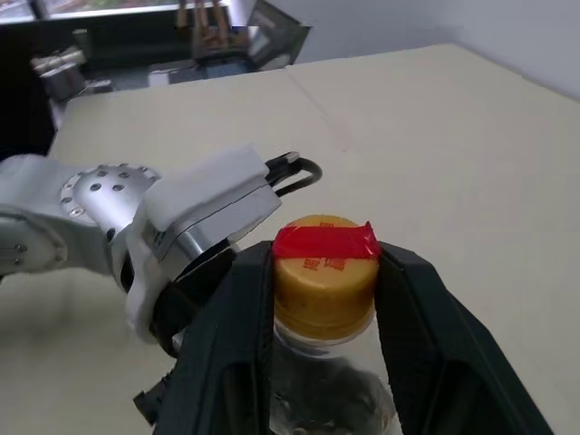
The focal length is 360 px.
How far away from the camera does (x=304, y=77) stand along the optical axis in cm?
63.5

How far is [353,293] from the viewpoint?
83 mm

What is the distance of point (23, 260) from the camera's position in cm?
20.4

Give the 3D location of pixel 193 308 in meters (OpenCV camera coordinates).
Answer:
(-0.038, 0.038, 0.147)

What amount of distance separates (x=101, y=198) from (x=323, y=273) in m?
0.161

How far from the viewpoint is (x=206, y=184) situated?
121mm

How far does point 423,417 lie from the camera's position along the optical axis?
0.222 feet

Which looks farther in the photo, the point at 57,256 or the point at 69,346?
the point at 69,346

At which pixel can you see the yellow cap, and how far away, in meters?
[325, 276], 0.084 meters

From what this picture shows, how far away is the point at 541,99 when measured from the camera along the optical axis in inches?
21.01

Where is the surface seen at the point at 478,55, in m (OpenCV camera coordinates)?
(0.358, -0.301, 0.666)

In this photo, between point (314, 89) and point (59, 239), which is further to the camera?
point (314, 89)

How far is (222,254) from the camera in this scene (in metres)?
0.134

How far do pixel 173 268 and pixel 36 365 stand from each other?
8.53 inches

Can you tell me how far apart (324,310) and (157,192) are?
68 mm

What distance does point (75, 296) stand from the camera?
0.303m

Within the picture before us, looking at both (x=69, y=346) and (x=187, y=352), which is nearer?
(x=187, y=352)

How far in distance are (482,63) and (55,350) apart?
74.7 cm
